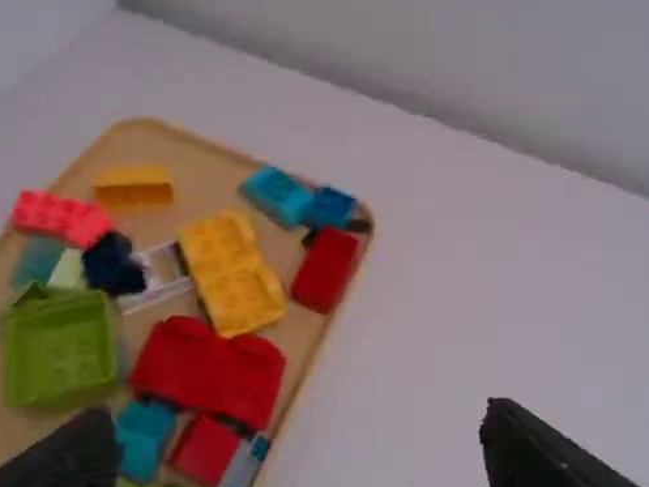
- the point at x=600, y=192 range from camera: 50.8 cm
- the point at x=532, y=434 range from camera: 7.8 cm
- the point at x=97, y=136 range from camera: 47.3 cm
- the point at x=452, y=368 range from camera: 37.9 cm
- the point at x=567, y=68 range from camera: 47.3 cm
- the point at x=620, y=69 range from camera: 45.7 cm
